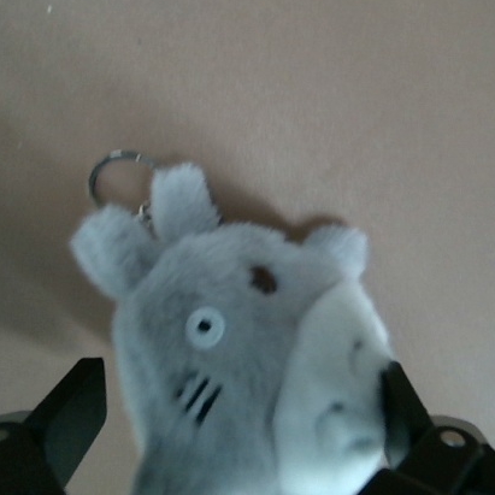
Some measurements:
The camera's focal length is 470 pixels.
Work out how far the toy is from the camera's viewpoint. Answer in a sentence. I'd say 13.2 centimeters.
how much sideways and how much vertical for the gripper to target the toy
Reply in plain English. 0.3 centimeters to the right and 2.2 centimeters up, then it's aligned.
